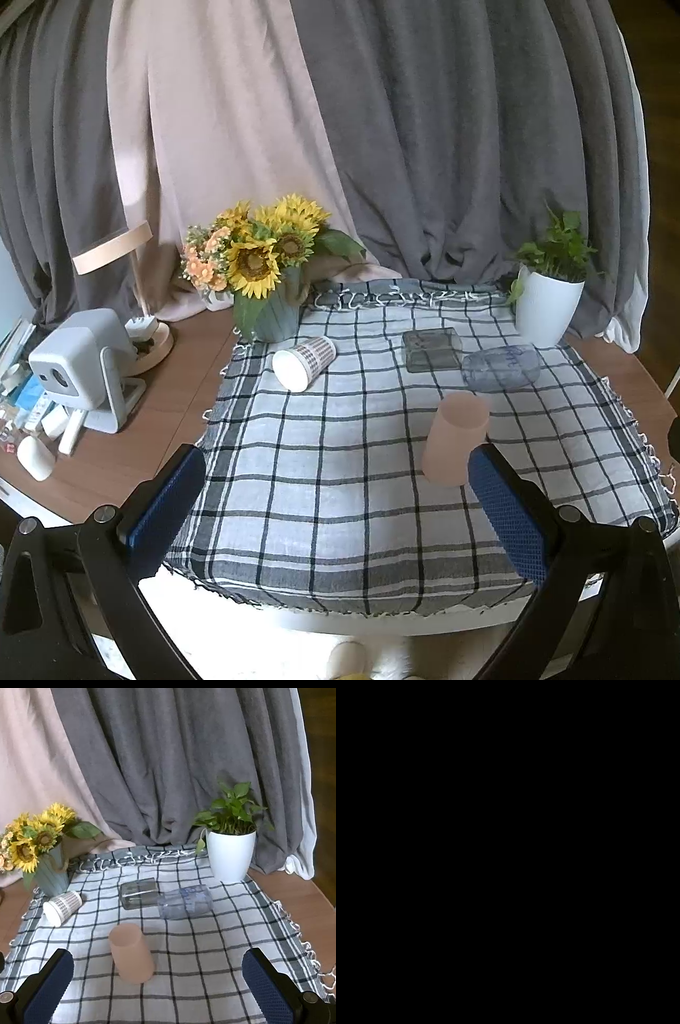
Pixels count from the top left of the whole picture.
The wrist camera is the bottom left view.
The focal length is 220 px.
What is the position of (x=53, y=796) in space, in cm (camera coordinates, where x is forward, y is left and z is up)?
(64.5, 36.8, 20.7)

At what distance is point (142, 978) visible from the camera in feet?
1.183

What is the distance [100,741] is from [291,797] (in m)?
0.542

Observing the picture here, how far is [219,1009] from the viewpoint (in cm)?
30.0

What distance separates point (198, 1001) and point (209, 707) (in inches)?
27.24

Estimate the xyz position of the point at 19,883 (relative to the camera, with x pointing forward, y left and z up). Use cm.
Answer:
(74.8, 59.9, -9.3)

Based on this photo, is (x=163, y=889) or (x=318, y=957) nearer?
(x=318, y=957)

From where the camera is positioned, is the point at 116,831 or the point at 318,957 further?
the point at 116,831

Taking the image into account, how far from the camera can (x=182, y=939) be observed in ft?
1.486

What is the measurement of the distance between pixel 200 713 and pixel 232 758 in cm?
16.5

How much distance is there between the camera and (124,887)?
1.877ft

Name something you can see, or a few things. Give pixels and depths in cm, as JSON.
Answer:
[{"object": "pink cup", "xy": [132, 953], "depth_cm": 33.1}, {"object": "desk", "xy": [335, 914], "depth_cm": 45.6}]

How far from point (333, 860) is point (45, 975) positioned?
650mm

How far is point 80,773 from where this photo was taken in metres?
0.684

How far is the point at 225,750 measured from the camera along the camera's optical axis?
559 millimetres

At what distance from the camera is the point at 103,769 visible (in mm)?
607

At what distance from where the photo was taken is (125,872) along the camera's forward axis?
2.346 feet

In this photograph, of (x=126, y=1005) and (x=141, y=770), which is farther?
(x=141, y=770)
